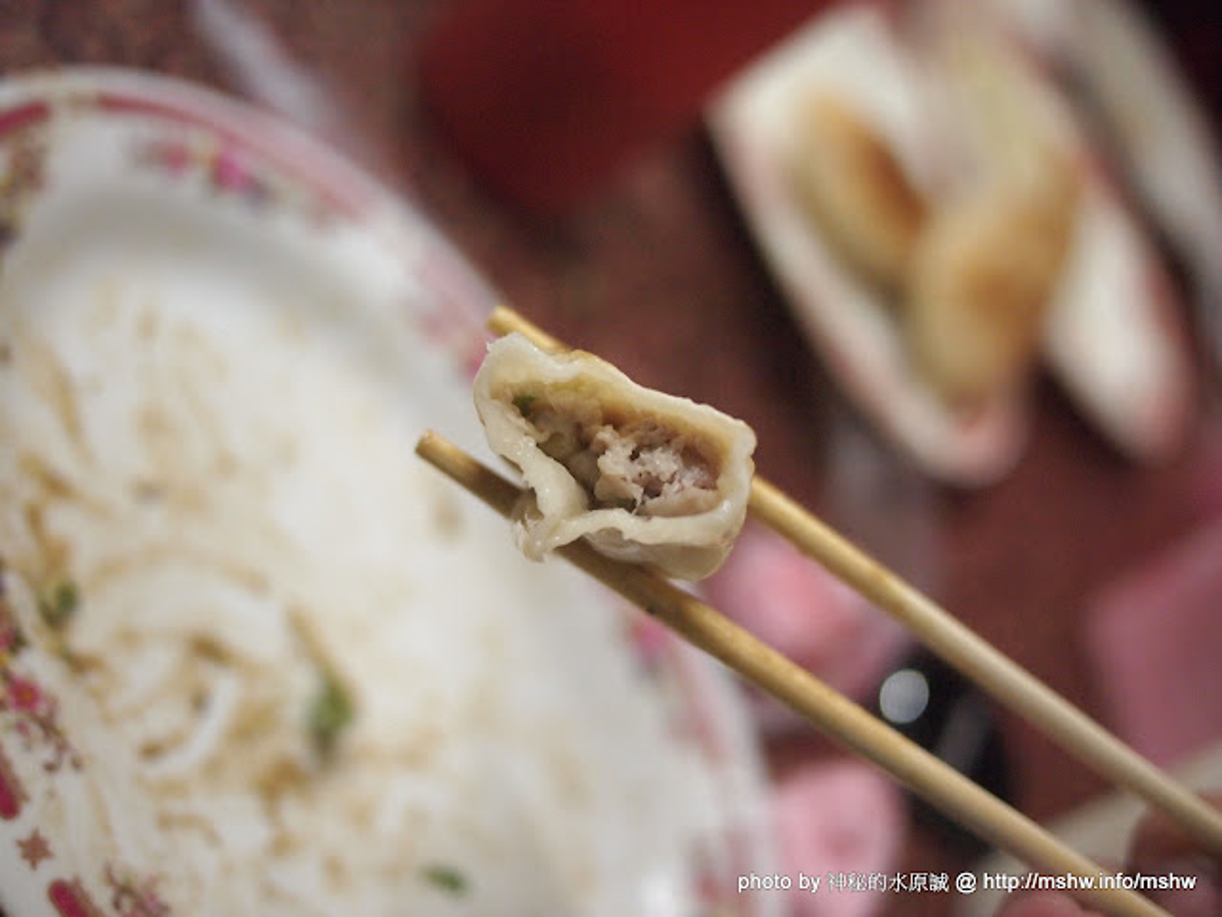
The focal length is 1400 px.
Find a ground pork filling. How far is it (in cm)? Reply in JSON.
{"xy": [627, 459], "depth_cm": 17.1}
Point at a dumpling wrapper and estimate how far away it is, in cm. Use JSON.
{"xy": [613, 461], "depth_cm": 17.0}
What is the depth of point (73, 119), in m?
0.212
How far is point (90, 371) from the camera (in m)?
0.220
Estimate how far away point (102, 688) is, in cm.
20.3
